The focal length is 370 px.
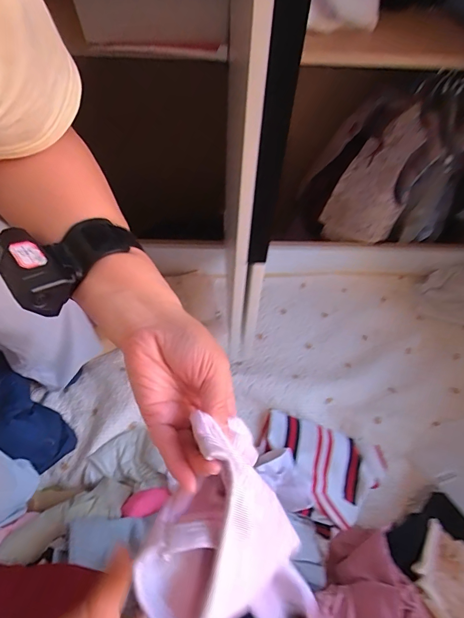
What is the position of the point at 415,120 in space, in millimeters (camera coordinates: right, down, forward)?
(433, -445, 871)

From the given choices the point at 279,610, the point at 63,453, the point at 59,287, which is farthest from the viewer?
the point at 63,453

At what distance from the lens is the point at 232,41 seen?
660mm

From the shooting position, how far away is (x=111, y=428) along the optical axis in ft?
2.768

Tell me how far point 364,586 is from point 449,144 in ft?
3.289

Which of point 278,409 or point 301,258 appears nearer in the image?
point 278,409

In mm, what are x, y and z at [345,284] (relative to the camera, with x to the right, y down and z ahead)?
(343, -74, 1113)

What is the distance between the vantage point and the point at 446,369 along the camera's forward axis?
3.165 feet

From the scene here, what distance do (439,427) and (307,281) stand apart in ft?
1.664

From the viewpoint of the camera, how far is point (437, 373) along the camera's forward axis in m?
0.963

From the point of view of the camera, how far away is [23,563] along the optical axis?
622 mm

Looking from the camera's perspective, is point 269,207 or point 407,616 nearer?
point 407,616

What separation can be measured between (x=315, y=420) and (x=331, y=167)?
0.770 meters

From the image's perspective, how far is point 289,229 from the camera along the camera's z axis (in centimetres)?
138.8

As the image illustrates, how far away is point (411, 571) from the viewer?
638 mm

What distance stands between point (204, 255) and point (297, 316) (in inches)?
12.65

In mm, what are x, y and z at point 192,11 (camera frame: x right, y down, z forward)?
(-67, -507, 629)

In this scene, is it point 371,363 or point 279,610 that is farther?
point 371,363

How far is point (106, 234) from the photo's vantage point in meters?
0.284

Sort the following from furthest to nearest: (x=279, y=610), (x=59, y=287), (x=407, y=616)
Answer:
(x=407, y=616) > (x=279, y=610) > (x=59, y=287)

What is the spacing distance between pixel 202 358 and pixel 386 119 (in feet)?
3.263

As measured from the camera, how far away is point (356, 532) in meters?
0.742

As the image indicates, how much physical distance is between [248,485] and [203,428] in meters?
0.058
